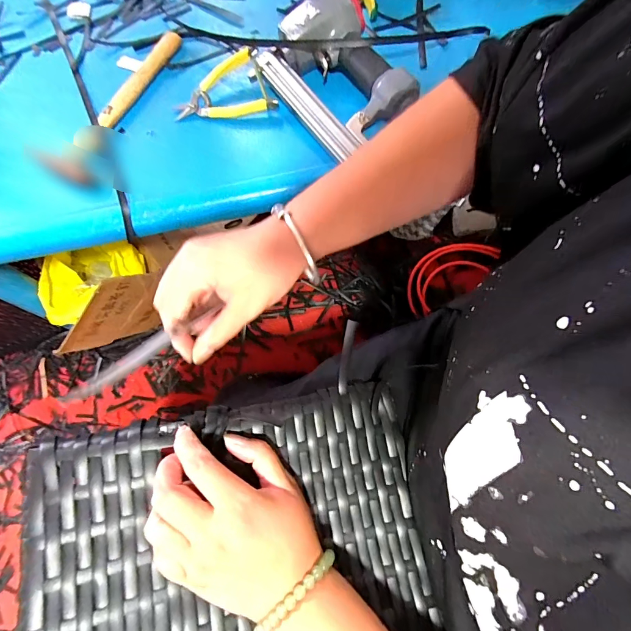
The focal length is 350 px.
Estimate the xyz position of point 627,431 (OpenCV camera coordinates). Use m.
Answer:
(0.131, 0.049, 0.147)

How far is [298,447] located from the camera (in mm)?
296

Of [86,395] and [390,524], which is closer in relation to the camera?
[390,524]

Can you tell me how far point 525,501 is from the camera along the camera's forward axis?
0.171 meters

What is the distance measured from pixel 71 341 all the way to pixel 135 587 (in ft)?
2.008

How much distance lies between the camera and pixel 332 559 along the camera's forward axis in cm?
25.1

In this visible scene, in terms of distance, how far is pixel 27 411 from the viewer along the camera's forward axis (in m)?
0.856

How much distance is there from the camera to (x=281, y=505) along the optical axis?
0.244 m

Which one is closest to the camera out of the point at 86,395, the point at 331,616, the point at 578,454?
the point at 578,454

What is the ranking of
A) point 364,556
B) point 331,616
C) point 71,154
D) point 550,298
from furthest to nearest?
point 71,154
point 364,556
point 331,616
point 550,298

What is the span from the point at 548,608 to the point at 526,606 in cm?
1.2

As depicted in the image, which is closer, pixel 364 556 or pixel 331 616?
pixel 331 616

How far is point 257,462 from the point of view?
26.4 centimetres

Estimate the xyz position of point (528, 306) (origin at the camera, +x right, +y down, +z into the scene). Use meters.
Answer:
(0.118, -0.005, 0.195)

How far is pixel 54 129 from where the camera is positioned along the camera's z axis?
481mm

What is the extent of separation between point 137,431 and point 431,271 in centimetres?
81.3

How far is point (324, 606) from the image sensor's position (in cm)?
21.8

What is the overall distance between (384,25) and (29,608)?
0.753 metres

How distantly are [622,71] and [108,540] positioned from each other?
0.412m

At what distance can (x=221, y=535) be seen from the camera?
0.719 ft

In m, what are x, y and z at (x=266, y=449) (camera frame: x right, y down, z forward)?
(-0.037, 0.104, 0.271)

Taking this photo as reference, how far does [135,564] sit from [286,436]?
136 mm

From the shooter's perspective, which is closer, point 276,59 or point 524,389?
point 524,389
